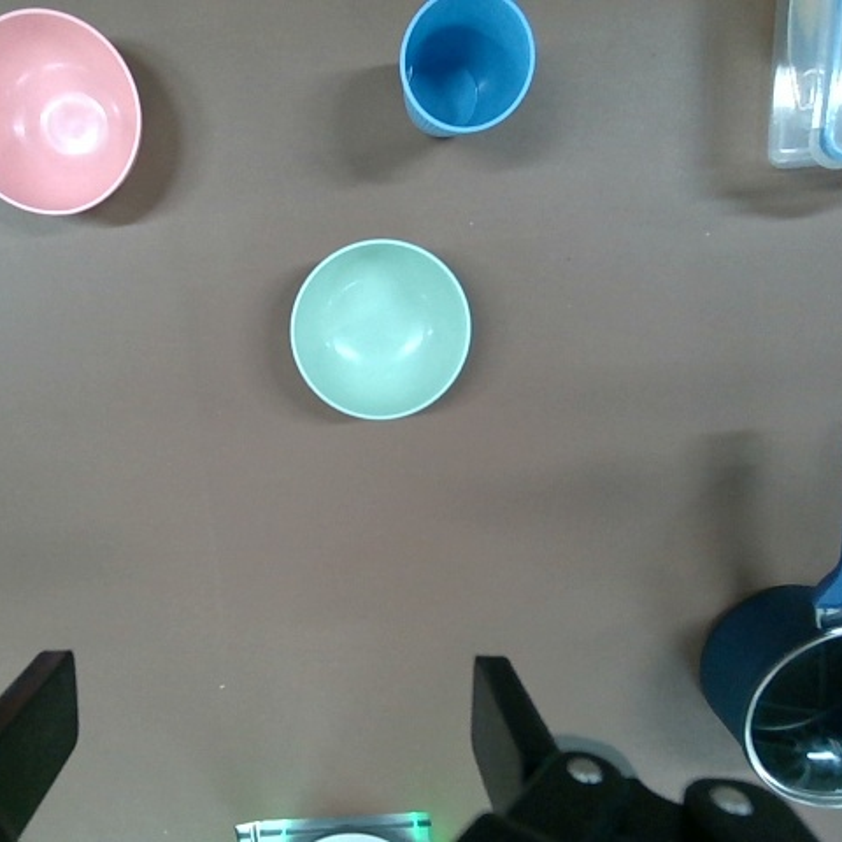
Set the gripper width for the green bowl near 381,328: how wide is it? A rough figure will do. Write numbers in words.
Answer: fourteen centimetres
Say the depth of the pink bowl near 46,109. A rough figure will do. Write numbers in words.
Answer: fifty-two centimetres
